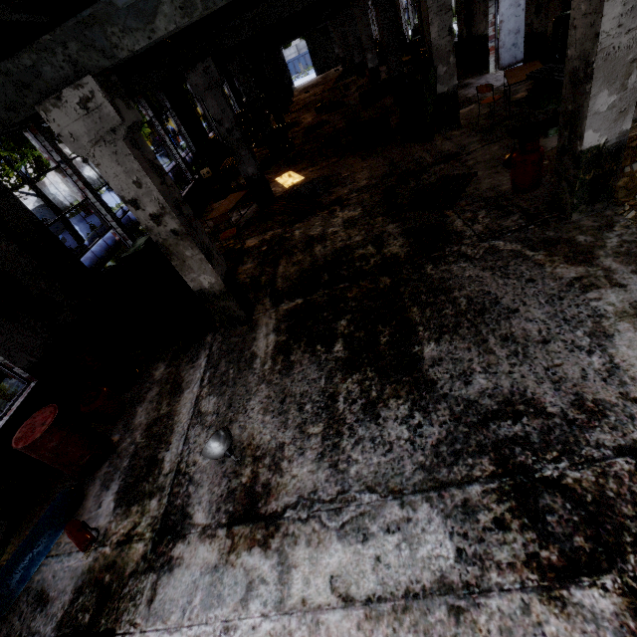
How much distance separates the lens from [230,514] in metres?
3.51

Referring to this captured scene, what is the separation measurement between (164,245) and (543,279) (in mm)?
5429

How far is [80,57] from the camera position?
347cm

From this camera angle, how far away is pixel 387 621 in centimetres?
245

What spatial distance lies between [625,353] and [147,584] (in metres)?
5.42

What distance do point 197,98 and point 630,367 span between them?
65.0 ft

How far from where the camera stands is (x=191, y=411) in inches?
193

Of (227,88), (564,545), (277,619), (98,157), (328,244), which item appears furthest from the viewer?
(227,88)

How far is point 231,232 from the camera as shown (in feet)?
27.1

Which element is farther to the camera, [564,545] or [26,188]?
[26,188]

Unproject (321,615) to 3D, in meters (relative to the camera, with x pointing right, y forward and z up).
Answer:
(0.03, 2.62, -2.44)

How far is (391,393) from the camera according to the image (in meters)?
3.86

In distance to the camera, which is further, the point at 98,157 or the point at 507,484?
the point at 98,157

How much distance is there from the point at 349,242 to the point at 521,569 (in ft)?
18.8

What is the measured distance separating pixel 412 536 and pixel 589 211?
517 cm

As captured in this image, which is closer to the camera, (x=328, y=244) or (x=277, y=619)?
(x=277, y=619)

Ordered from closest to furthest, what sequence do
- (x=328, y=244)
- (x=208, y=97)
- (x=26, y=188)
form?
1. (x=328, y=244)
2. (x=208, y=97)
3. (x=26, y=188)

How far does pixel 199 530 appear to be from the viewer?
11.5 feet

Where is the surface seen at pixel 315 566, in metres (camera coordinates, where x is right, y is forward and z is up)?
(-0.03, 2.88, -2.24)

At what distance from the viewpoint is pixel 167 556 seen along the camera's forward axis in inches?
135

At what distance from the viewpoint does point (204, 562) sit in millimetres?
3248

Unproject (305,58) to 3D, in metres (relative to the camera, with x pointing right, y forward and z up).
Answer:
(-2.18, 51.78, 42.31)

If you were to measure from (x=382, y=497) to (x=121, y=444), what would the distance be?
13.5 feet
